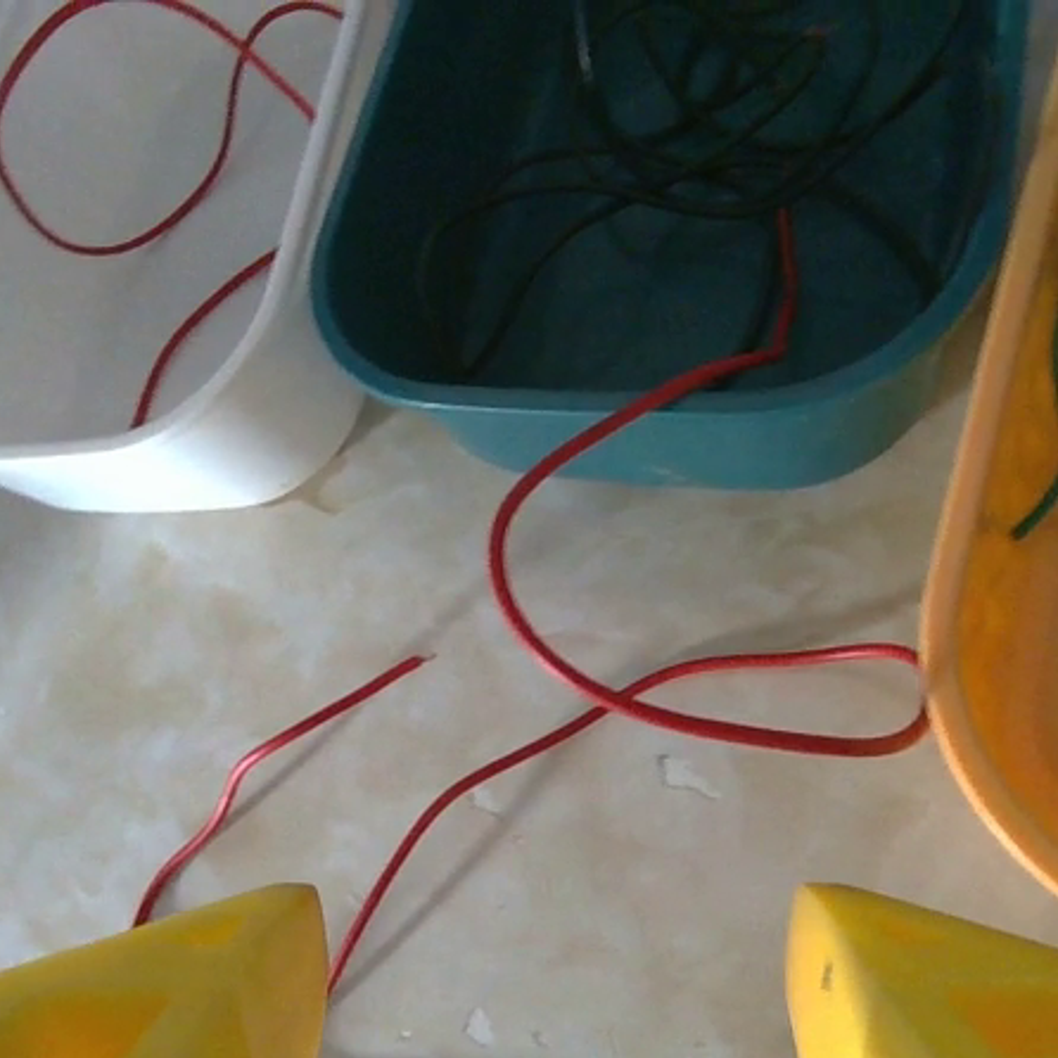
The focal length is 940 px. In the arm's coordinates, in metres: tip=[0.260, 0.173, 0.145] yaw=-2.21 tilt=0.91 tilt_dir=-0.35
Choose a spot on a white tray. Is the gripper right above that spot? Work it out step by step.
White tray: pixel (100, 404)
Where the gripper would land: (754, 956)
Offset right in the image ≈ -0.223 m
Offset up in the image ≈ 0.192 m
Image right, in the arm's axes = (cos(yaw), sin(yaw)) = (cos(-2.21), sin(-2.21)) = (-0.597, -0.803)
Image up, in the arm's axes = (-sin(yaw), cos(yaw)) = (0.803, -0.597)
Move = offset right · image right + offset up · image up = -0.223 · (-0.597, -0.803) + 0.192 · (0.803, -0.597) = (0.287, 0.064) m
Target = tip + move = (0.260, 0.173) + (0.287, 0.064) = (0.547, 0.237) m
Length of the move = √(0.287² + 0.064²) = 0.294 m
Lined up (within 0.02 m)? 0.294 ≥ 0.02, so no
